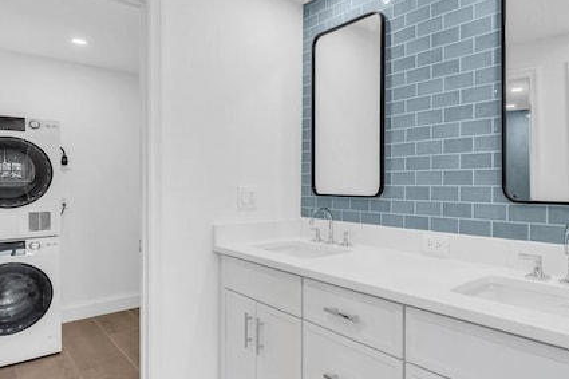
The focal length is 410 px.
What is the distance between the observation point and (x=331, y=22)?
240 cm

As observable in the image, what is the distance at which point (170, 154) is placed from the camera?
2.06m

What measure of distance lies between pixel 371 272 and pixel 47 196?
2734 mm

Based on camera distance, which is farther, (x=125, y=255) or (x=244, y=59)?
(x=125, y=255)

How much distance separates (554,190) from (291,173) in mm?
1468

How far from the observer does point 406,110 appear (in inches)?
78.2

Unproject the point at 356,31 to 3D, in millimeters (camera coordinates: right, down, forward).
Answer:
(407, -880, 2227)

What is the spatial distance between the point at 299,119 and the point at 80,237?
2.59 m

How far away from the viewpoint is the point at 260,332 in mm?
1922

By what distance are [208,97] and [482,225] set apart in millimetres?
1490

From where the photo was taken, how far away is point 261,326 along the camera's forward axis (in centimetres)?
192

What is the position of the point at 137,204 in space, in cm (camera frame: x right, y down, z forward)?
(-152, 15, 435)

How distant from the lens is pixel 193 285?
2.16 m

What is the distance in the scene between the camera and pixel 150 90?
2.00 m

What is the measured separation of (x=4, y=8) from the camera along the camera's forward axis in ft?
8.94

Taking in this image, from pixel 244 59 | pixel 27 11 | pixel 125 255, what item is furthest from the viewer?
pixel 125 255

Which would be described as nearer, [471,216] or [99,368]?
[471,216]

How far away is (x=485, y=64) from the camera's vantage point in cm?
165

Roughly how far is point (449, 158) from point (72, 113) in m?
3.45

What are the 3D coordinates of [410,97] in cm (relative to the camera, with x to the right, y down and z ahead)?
(63, -46, 196)

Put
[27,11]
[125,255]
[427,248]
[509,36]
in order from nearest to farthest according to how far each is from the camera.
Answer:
[509,36] → [427,248] → [27,11] → [125,255]

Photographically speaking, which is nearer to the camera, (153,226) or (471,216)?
(471,216)

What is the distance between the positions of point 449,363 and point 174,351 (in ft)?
4.68
